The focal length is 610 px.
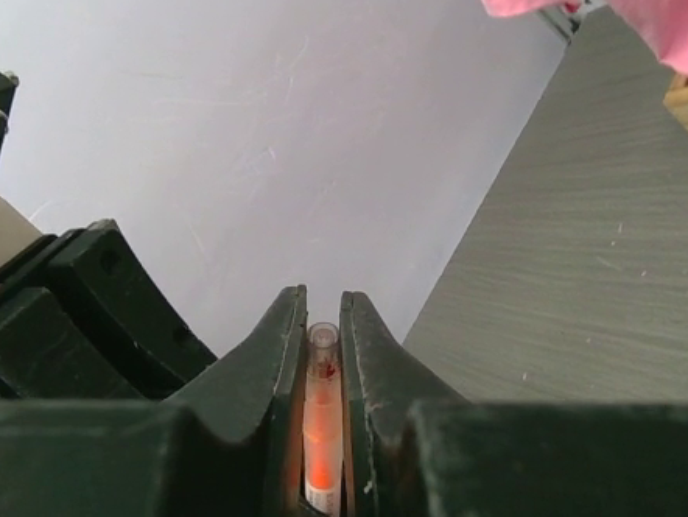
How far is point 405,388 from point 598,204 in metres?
0.557

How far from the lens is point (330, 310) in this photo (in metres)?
0.791

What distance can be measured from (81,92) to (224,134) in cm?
16.3

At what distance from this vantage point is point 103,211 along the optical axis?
0.666 m

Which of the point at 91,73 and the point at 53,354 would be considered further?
the point at 91,73

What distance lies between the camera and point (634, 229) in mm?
534

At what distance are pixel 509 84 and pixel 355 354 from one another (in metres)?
0.872

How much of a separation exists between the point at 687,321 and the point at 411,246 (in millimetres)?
423

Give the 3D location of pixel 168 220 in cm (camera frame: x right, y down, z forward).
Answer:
(-20.1, -4.4, 69.8)

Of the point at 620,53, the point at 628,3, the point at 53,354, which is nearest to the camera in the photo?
the point at 53,354

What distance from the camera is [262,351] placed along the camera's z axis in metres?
0.102

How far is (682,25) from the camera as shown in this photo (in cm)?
48.8

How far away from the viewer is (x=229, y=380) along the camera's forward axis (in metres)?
0.090

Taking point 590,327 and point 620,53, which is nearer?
point 590,327

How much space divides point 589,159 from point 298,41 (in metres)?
0.374

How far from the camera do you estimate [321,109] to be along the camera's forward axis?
0.770m

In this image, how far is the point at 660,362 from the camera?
1.465 feet

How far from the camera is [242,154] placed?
0.730 metres

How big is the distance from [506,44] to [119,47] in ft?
1.785

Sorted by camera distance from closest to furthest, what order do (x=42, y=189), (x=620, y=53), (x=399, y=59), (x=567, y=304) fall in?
(x=567, y=304) < (x=42, y=189) < (x=620, y=53) < (x=399, y=59)

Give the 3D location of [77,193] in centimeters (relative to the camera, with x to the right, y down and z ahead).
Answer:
(-29.0, -7.0, 65.3)

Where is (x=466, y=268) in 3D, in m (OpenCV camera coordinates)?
(0.139, 0.011, 0.704)

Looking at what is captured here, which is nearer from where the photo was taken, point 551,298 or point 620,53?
point 551,298
